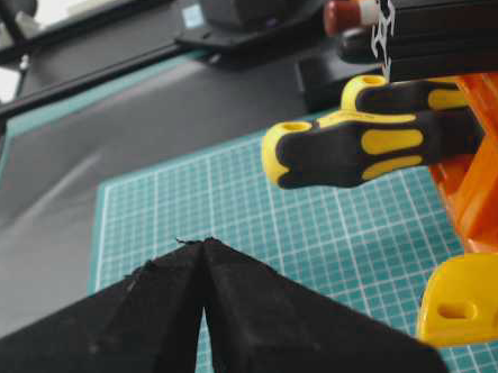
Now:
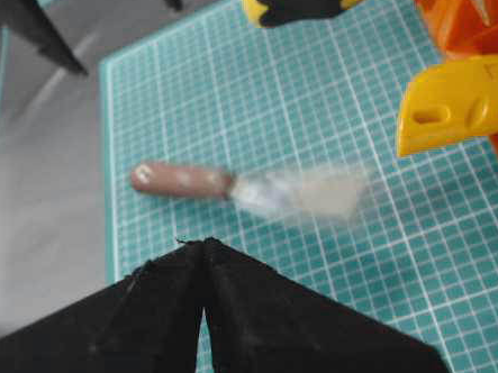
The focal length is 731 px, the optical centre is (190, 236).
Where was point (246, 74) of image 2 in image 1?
[245, 219]
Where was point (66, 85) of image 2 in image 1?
[61, 203]
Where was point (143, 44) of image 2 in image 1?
[144, 173]
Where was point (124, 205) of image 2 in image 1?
hidden
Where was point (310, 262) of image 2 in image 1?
out of view
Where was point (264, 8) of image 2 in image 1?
[285, 170]
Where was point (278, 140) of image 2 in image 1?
hidden
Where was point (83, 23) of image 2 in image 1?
[87, 143]
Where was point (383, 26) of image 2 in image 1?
[387, 191]
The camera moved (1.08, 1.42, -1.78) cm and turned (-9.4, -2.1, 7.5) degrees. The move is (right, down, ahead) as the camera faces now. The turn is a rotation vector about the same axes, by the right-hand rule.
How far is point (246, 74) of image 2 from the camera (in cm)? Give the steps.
In image 1: (245, 219)
Lens distortion: small
Without the rotation = (245, 219) rotated by (9.4, 2.1, -7.5) degrees = (263, 88)
Disparity in x = 263 - 246 = 17 px
Pixels from centre = 263 - 190 = 73 px
Depth = (focal length × move right - pixels from centre × move ahead) / disparity = (731 × 1.08 - 73 × (-1.78)) / 17 = (789.48 - (-129.94)) / 17 = 919.42 / 17 = 54.1 cm
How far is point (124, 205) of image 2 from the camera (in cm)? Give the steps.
In image 1: hidden, so can't triangulate
Depth by eye ≈ 53.1 cm
